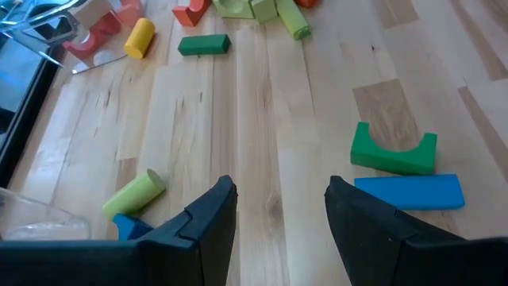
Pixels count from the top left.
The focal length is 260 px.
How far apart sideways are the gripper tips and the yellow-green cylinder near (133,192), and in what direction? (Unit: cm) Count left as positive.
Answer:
+13.9
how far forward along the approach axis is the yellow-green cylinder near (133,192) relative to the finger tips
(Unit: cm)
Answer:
13.7
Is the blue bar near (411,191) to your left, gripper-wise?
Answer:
no
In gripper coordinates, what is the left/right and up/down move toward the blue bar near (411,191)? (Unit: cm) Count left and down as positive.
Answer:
[-11.1, +4.7]
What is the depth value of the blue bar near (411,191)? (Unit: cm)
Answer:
20.0
